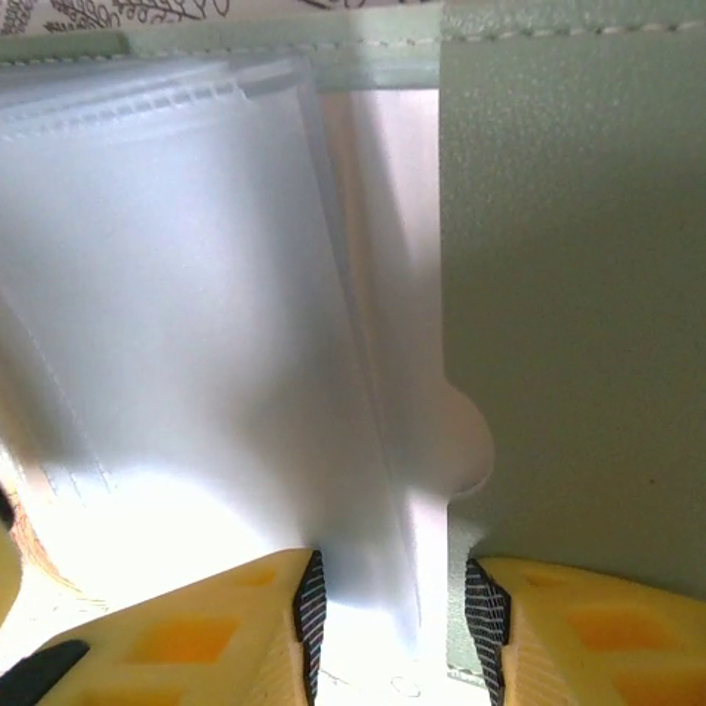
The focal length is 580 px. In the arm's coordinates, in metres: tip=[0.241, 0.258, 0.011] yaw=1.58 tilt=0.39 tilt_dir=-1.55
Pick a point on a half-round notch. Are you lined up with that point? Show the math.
Half-round notch: pixel (471, 441)
Going straight down, the gripper lands at: (413, 555)
Error right in the image ≈ 0.008 m
Error up in the image ≈ 0.025 m
Image right, in the arm's axes = (cos(yaw), sin(yaw)) = (cos(1.58), sin(1.58)) = (-0.009, 1.000)
Image up, in the arm's axes = (-sin(yaw), cos(yaw)) = (-1.000, -0.009)
Move = error right × image right + error up × image up = 0.008 × (-0.009, 1.000) + 0.025 × (-1.000, -0.009) = (-0.025, 0.008) m
Target = tip + move = (0.241, 0.258) + (-0.025, 0.008) = (0.216, 0.266) m
Length of the move = √((-0.025)² + 0.008²) = 0.026 m
Lined up (within 0.02 m)? 0.026 ≥ 0.02, so no
